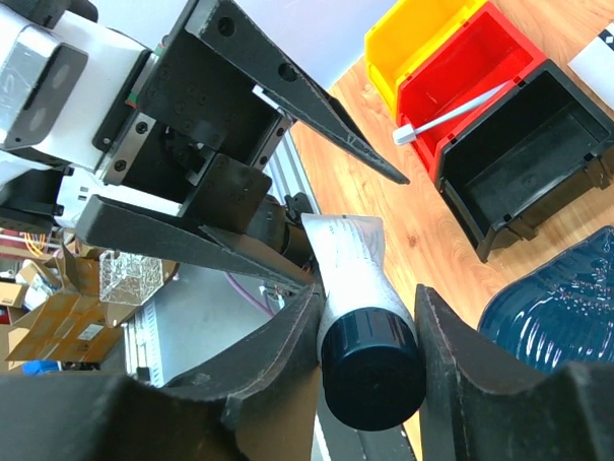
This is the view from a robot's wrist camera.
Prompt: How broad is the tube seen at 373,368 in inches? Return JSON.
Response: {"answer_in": 1.0}

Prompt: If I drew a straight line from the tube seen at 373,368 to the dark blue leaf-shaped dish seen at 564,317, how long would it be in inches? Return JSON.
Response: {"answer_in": 14.6}

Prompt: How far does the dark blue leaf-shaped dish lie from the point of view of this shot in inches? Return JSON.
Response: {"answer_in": 16.6}

